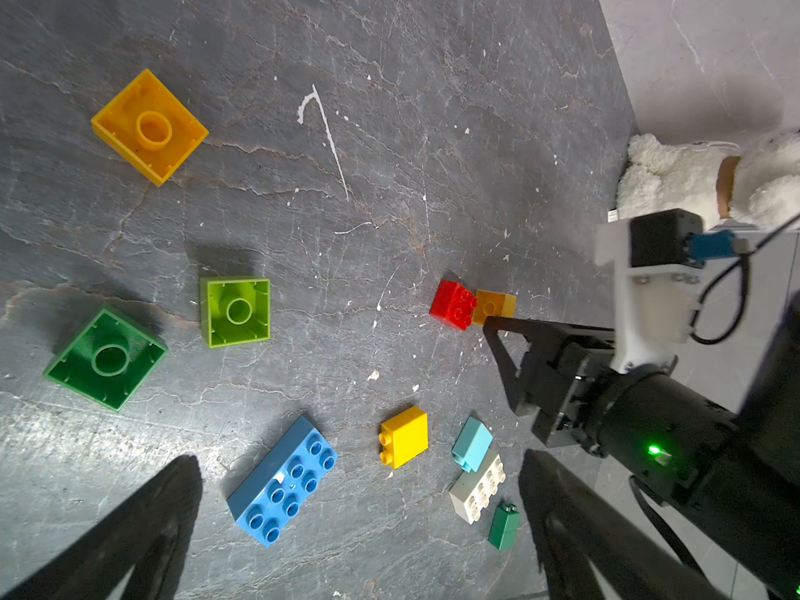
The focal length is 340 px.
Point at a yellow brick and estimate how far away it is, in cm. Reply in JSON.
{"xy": [404, 438], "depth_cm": 27.0}
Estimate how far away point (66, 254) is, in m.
0.149
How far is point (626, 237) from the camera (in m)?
0.202
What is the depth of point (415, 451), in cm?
27.9
